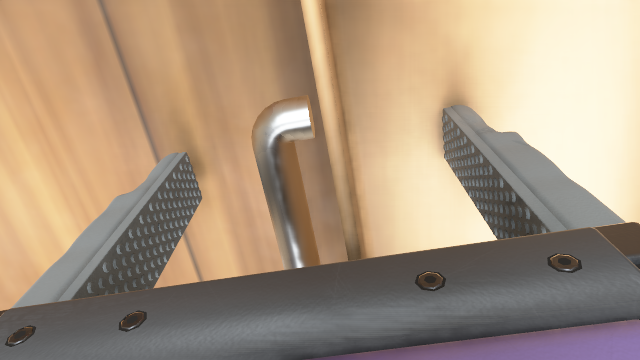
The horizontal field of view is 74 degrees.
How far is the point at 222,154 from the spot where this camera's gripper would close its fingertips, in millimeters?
49

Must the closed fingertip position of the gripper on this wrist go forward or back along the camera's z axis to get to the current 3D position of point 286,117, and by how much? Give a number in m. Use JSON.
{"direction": "back", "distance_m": 0.075}

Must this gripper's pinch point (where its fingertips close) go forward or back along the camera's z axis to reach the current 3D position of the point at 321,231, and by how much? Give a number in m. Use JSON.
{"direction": "forward", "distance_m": 0.035}

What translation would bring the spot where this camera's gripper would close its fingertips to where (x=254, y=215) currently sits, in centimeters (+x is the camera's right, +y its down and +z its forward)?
(-3.2, 2.9, 3.1)

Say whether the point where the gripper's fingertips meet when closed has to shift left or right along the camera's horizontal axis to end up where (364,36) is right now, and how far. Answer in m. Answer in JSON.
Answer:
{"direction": "right", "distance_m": 0.019}

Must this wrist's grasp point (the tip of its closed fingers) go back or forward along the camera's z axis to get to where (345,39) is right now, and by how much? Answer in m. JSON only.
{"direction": "back", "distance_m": 0.020}

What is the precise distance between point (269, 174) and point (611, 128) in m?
0.15

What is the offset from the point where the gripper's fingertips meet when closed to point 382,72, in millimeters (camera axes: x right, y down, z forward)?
(27, -33, -15)

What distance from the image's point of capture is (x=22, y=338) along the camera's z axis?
7.3 cm

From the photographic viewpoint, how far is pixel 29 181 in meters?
0.21

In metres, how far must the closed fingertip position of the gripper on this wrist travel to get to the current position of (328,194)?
0.03

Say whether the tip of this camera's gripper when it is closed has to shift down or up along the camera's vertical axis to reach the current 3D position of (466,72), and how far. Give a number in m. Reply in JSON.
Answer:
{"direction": "up", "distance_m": 0.033}

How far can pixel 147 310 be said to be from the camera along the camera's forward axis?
0.07 metres

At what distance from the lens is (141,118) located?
19.7cm

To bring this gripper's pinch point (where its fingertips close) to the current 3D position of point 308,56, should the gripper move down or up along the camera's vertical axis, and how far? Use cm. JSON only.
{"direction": "up", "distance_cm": 4.3}

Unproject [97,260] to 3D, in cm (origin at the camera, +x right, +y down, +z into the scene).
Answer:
(-6.0, 2.2, 11.5)

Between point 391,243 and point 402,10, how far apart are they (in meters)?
0.10

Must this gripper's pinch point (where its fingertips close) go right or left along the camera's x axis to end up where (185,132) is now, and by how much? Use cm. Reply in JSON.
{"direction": "left", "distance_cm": 6.2}

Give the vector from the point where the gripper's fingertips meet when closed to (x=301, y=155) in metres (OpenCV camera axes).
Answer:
(-0.007, -0.001, 0.018)

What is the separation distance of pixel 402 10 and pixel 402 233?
0.325 ft
